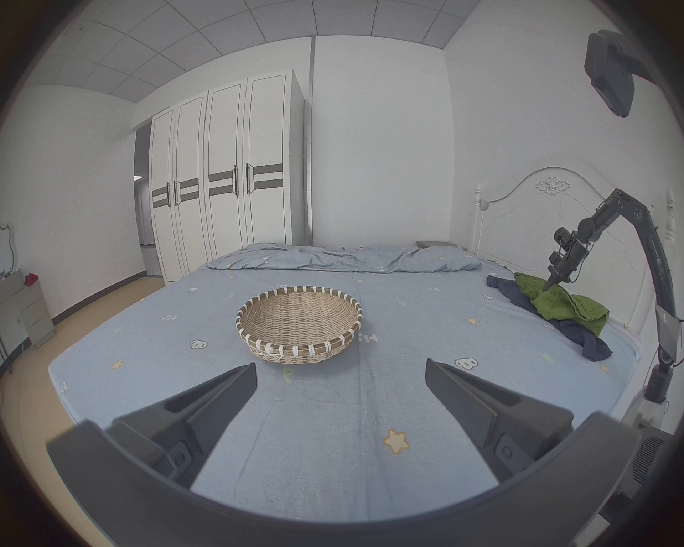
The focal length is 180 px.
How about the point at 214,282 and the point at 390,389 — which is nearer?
the point at 390,389

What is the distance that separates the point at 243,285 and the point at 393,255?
76.3 centimetres

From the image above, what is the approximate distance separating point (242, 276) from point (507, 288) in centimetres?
122.3

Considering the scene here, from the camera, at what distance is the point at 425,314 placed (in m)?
0.522

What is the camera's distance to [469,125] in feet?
4.022

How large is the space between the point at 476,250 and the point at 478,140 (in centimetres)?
98.3

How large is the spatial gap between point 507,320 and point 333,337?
54.2 cm

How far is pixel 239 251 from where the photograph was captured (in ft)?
3.831

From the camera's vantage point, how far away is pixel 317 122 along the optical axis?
60.96 inches

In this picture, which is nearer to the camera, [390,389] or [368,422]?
[368,422]

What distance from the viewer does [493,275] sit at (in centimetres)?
85.4

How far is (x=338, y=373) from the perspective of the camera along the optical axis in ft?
1.053

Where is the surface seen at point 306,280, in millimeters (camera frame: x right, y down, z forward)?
(-153, 27, 786)

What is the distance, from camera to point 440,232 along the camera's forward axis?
1.900m

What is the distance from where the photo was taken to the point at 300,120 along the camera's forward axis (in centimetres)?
141.8

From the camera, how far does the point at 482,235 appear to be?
124.9 centimetres

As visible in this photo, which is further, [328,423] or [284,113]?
[284,113]

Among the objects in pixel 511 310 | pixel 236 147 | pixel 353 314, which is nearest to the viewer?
pixel 353 314

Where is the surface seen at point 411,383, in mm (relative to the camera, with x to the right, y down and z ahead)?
(126, 199, 294)

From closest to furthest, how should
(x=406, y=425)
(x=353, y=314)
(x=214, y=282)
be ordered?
(x=406, y=425) → (x=353, y=314) → (x=214, y=282)

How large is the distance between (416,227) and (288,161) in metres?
1.420

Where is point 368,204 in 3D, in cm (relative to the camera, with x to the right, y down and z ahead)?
(27.5, -71.3, 182.9)

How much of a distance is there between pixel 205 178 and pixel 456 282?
195.2 centimetres
